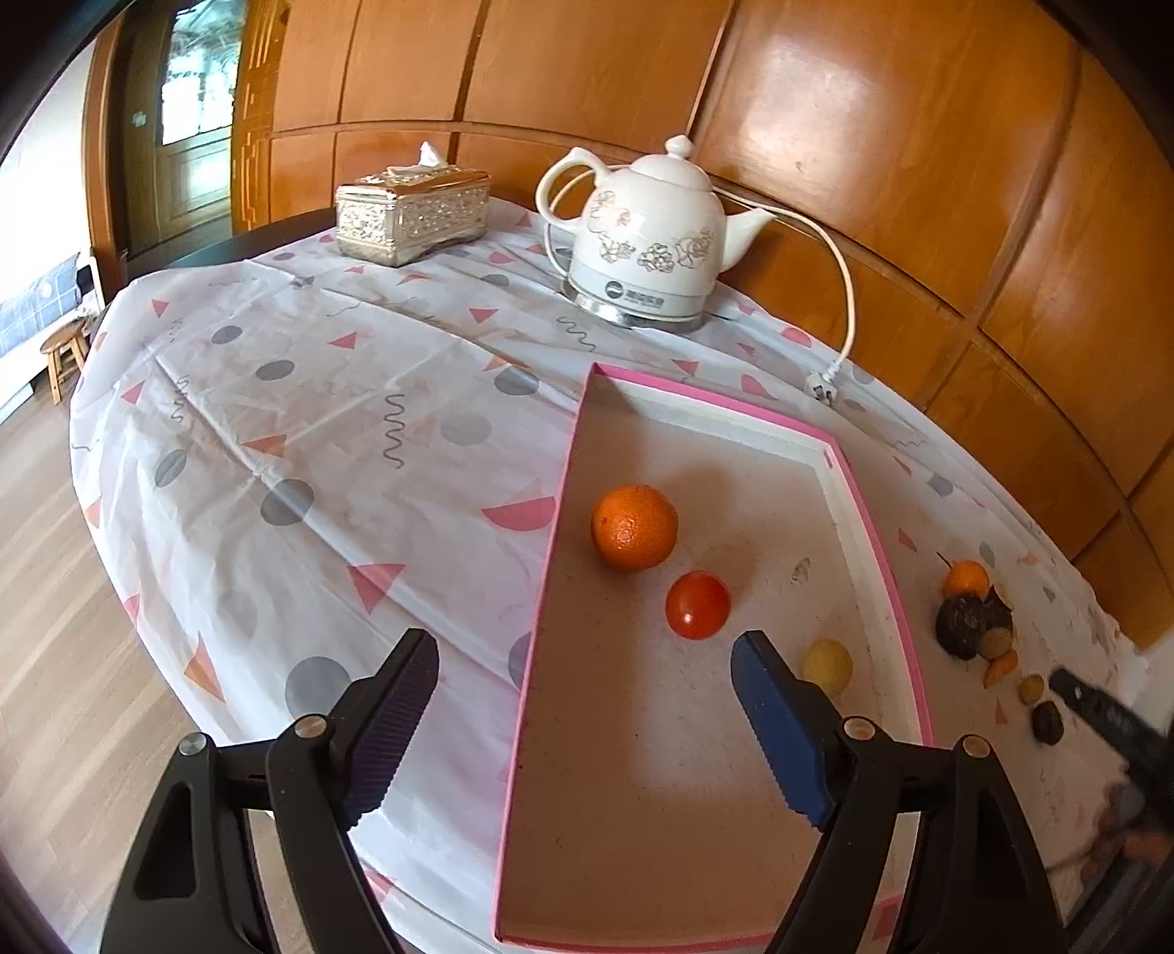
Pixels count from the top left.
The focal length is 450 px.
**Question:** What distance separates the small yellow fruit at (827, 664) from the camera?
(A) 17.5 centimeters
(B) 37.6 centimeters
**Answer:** A

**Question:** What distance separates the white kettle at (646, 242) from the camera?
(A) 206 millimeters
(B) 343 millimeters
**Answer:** B

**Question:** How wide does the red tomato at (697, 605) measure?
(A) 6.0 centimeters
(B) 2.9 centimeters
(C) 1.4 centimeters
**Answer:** B

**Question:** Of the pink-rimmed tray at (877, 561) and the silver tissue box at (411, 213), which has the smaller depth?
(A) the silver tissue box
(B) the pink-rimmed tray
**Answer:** B

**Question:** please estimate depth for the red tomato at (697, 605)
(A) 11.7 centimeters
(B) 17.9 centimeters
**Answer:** B

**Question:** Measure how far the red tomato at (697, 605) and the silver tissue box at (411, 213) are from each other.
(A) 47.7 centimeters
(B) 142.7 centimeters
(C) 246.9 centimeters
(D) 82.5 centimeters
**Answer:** A

